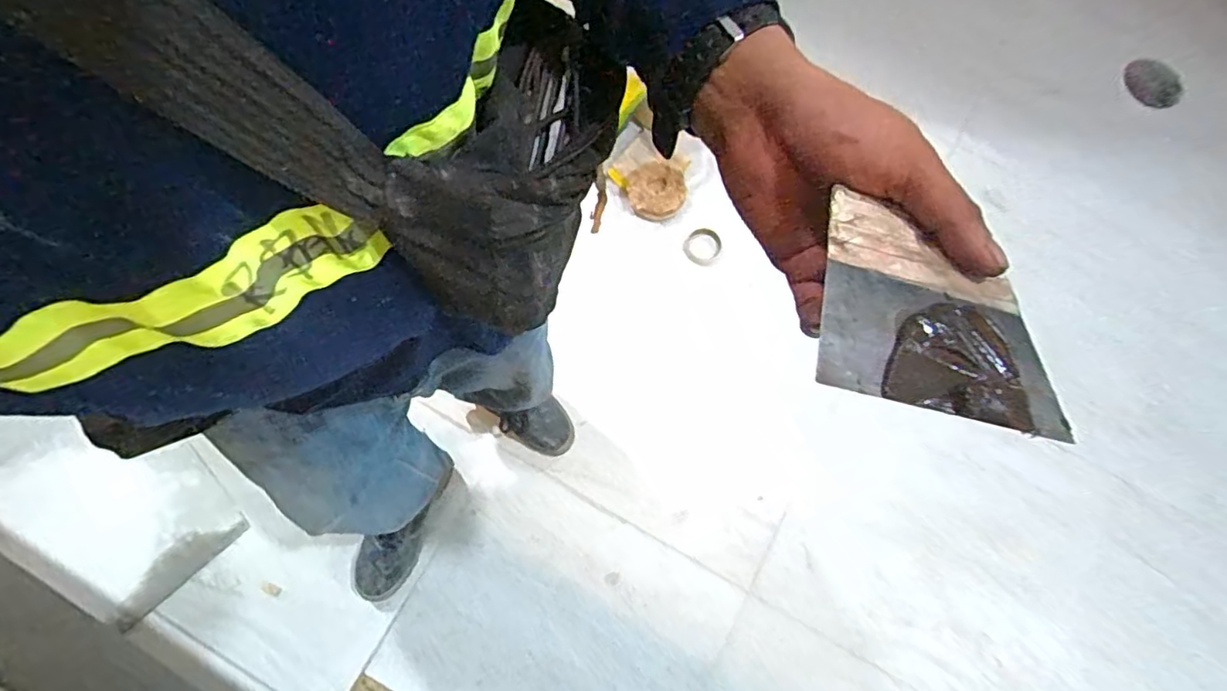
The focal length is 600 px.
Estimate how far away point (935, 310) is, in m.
0.24
